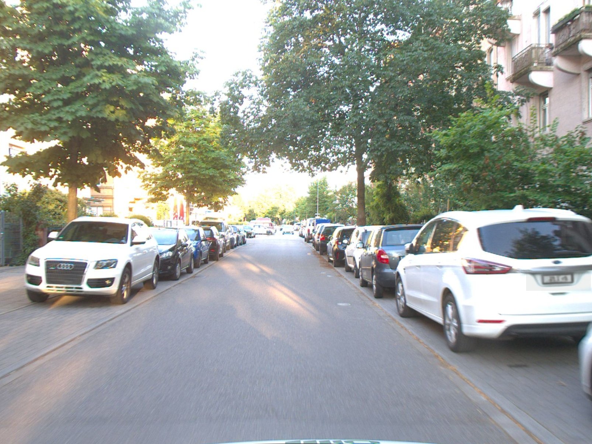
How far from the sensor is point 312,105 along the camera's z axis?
83.9 feet

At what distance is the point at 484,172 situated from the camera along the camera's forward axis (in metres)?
15.0

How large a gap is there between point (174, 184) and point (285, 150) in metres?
12.6

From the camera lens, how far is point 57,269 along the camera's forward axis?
11.1 meters

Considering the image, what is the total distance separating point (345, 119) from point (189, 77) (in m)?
11.1

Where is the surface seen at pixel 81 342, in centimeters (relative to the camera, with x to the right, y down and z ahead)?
(-294, 158, 822)

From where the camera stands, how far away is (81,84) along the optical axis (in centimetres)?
1417

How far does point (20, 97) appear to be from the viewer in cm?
1628

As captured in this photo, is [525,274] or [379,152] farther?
[379,152]

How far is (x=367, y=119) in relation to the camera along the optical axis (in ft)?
70.9

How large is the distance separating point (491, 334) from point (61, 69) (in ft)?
41.7

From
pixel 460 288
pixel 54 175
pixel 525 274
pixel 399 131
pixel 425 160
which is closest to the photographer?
pixel 525 274

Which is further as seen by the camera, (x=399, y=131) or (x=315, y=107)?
(x=315, y=107)

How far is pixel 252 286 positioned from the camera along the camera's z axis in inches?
604

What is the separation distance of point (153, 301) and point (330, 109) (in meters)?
14.2

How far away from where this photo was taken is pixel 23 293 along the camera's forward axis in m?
13.3

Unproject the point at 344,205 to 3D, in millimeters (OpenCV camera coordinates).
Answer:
(4345, -1377, 53470)

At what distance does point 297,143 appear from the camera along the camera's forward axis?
26.3 m

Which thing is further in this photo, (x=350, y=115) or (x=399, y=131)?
(x=350, y=115)

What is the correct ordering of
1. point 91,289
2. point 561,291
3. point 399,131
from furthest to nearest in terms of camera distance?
1. point 399,131
2. point 91,289
3. point 561,291

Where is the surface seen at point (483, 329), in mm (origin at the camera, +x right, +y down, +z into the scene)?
(2060, 1120, 6544)

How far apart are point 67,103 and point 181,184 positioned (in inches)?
734

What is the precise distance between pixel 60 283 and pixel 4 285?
15.5 ft
